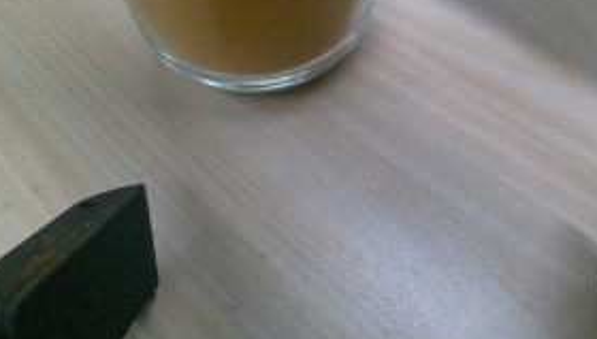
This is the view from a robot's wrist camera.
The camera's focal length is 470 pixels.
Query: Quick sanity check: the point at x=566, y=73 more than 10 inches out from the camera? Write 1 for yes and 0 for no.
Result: 0
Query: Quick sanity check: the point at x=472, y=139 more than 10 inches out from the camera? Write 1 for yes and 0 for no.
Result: 0
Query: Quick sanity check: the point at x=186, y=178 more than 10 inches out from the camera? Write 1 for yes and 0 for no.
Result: 0
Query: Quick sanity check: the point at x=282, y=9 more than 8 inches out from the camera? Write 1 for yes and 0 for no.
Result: 0
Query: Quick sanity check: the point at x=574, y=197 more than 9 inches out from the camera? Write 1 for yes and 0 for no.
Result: 0
